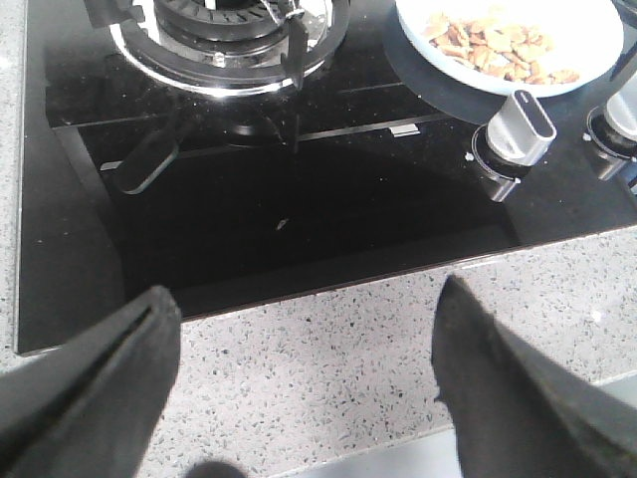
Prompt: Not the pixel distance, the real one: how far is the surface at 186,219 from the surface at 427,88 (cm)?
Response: Around 20.5 centimeters.

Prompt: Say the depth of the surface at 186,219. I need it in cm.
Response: Somewhere near 29.4 centimeters.

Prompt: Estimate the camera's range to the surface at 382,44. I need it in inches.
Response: 15.5 inches from the camera.

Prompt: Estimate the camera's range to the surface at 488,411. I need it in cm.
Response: 8.9 centimeters, roughly.

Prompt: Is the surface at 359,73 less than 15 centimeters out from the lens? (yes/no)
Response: No

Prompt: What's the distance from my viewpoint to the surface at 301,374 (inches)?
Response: Depth: 10.1 inches.

